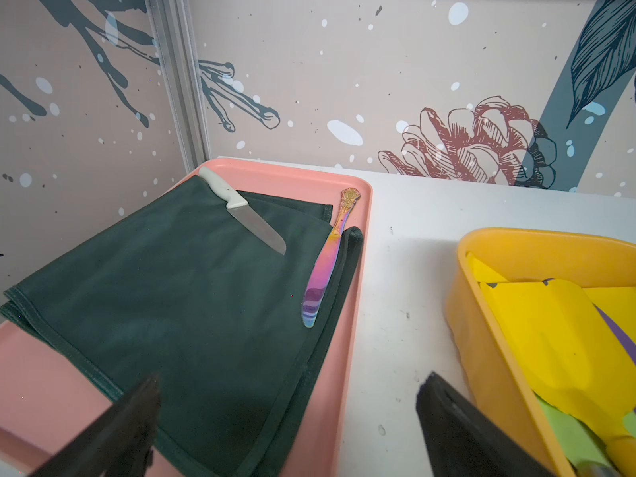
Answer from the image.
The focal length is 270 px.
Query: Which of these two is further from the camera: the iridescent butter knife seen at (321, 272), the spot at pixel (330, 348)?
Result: the iridescent butter knife seen at (321, 272)
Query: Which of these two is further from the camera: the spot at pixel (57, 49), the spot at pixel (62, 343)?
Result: the spot at pixel (57, 49)
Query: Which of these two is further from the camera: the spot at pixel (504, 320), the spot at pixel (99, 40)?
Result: the spot at pixel (99, 40)
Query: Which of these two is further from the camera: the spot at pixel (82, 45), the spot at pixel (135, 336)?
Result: the spot at pixel (82, 45)
